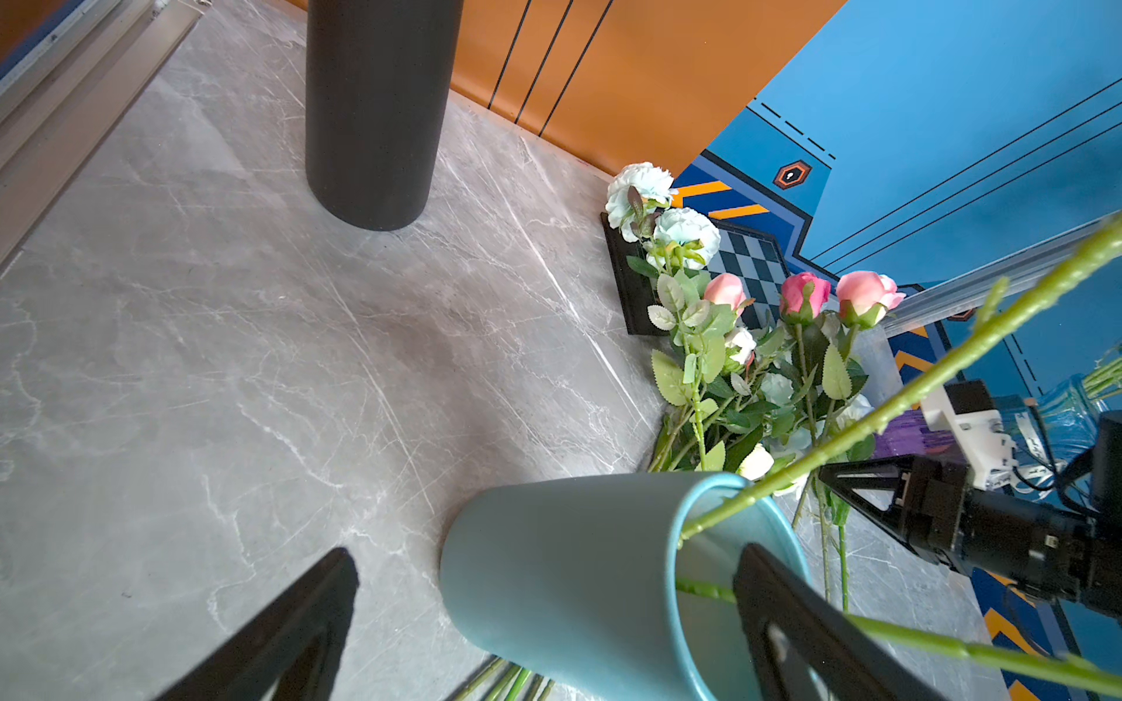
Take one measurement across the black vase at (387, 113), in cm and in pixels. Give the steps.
True size ≈ 9.4 cm
Edges: (306, 112), (443, 115)
Apparent size = √((443 − 306)² + (115 − 112)²) = 137 px
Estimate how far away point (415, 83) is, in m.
0.247
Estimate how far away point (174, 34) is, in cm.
33.1
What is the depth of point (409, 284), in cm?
34.5
